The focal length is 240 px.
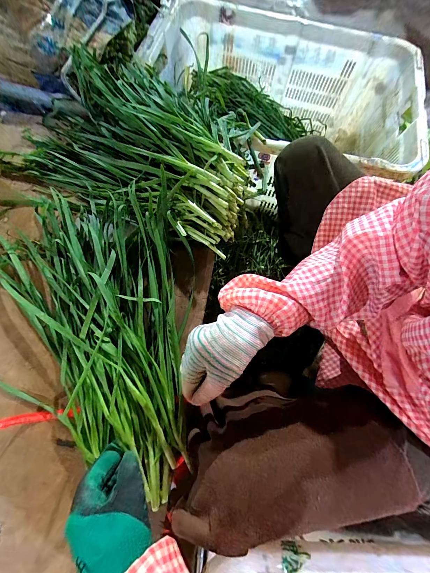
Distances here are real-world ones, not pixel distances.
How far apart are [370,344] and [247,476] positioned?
263mm

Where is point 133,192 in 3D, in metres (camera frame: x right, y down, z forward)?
(-0.136, -0.157, 0.409)

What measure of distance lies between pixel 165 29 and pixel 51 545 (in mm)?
1016

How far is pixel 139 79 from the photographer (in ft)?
1.668

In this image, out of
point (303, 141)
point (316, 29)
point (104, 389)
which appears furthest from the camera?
point (316, 29)

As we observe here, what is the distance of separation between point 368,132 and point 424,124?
23.9 cm

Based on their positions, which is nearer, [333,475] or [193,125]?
[333,475]

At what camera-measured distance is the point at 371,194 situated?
41.5 cm

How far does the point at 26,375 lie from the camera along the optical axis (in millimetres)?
353

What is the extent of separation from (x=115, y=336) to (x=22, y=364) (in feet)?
0.486

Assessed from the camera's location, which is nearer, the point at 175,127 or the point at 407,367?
the point at 407,367

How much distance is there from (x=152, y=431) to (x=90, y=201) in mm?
392

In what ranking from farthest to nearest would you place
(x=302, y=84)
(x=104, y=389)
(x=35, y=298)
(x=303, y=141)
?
(x=302, y=84) > (x=303, y=141) > (x=35, y=298) > (x=104, y=389)

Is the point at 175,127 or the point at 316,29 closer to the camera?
the point at 175,127

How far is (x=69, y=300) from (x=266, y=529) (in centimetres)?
37.1

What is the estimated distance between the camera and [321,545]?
321 mm

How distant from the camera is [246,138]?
0.504 metres

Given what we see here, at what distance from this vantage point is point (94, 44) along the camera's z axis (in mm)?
505

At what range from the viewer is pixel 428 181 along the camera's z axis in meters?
0.240

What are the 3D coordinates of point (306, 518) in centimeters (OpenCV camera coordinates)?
(9.9, 25.0, 26.5)

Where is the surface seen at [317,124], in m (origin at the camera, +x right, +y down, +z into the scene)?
(0.383, -0.609, 0.919)

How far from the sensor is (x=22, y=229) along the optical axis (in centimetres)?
42.9

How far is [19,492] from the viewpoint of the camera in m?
0.311
